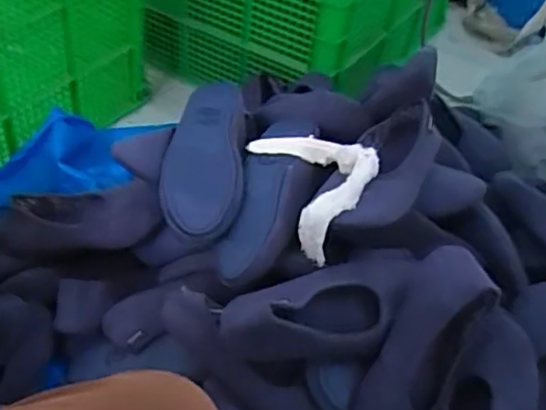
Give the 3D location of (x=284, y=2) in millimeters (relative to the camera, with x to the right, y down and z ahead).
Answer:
(18, -387, 1249)

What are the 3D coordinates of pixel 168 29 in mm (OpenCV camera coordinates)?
(-237, -394, 1429)

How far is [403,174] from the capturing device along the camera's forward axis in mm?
775

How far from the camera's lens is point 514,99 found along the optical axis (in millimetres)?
1333

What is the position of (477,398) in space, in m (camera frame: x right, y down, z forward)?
(0.204, 0.197, 0.676)

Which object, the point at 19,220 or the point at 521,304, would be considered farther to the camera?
the point at 19,220

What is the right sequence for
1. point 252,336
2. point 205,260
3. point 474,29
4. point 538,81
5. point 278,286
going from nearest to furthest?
1. point 252,336
2. point 278,286
3. point 205,260
4. point 538,81
5. point 474,29

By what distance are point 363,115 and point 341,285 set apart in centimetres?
24.9

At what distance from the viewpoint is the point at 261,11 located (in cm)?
128.5

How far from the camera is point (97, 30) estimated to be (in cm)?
128.4

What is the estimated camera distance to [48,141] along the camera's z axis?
3.799ft

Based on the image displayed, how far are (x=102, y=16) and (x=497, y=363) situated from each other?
979 millimetres

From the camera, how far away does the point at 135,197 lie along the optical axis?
33.64 inches

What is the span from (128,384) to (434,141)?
0.561m

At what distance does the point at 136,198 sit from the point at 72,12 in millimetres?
594

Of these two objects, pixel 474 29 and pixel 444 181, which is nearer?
pixel 444 181

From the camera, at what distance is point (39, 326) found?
81.2 centimetres

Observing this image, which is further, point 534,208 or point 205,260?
point 534,208

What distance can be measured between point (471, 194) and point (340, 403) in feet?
1.099

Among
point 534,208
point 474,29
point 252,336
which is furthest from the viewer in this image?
point 474,29

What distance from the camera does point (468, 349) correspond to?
69.7 cm

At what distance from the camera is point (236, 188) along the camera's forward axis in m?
0.753

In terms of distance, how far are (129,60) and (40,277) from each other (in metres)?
0.614
